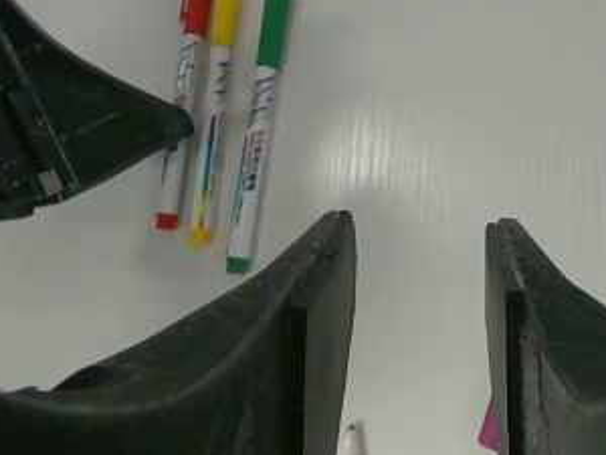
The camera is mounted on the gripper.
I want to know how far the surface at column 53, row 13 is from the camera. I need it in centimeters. 49.1 cm
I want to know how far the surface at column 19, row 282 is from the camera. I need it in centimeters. 46.8 cm
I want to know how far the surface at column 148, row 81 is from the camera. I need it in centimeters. 43.9 cm
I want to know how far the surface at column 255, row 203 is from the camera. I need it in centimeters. 38.4 cm
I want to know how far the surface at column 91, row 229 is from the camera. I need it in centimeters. 44.4 cm
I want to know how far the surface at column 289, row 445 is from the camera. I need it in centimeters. 9.5 cm
